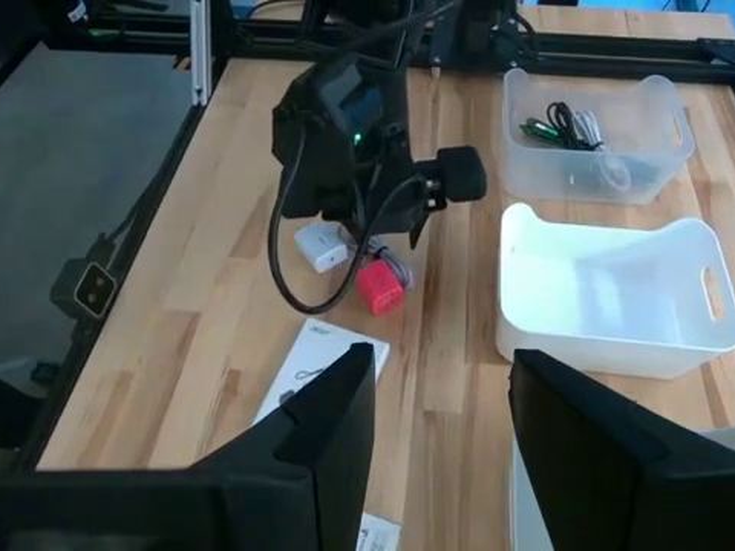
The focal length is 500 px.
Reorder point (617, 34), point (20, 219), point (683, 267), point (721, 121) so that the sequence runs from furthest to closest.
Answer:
point (20, 219) → point (617, 34) → point (721, 121) → point (683, 267)

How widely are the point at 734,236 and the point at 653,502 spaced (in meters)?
0.601

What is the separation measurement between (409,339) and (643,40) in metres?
0.592

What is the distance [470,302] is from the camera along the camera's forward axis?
49.4 centimetres

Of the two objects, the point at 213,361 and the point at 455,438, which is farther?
the point at 213,361

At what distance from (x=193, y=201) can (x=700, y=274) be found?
1.767 ft

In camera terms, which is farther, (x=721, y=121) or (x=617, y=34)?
(x=617, y=34)

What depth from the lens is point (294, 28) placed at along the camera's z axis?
2.468 ft

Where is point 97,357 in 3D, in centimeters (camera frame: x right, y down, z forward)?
(-25.5, 7.8, 48.4)

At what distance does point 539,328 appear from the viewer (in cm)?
47.1

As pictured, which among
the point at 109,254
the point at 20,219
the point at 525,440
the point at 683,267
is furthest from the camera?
the point at 20,219

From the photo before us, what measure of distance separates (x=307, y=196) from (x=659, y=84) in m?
0.459

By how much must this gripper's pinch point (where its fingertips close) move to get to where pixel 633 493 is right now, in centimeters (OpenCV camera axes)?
(1.4, 0.7, -5.1)

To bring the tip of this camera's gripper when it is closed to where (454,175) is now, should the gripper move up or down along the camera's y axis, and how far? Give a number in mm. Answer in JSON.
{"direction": "up", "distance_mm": 99}

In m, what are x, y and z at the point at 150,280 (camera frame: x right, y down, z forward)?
(-0.224, 0.006, 0.530)

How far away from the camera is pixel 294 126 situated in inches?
13.07

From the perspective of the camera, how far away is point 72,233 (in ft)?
5.565

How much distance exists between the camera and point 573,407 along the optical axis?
0.236 ft

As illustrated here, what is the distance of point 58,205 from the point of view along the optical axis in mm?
1772

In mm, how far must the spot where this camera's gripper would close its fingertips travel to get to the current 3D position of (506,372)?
367

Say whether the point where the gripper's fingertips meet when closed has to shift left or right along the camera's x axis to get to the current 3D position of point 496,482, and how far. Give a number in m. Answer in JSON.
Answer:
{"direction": "right", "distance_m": 0.088}

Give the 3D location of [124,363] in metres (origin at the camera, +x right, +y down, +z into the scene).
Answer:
(-0.227, 0.083, 0.480)

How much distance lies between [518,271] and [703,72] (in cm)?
44.7

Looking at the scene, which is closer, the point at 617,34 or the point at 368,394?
the point at 368,394

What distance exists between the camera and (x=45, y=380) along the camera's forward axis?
4.476 ft

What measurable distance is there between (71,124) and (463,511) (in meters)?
2.183

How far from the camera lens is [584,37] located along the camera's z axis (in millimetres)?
709
